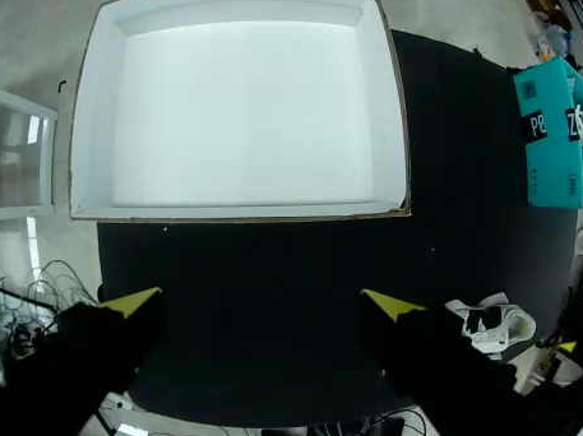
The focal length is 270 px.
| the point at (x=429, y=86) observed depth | 365 mm. |
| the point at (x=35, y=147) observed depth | 912 mm. |
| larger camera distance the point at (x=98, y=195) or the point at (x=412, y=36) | The point at (x=412, y=36). |
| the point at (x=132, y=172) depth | 324 mm. |
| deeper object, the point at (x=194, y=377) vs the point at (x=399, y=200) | The point at (x=194, y=377). |
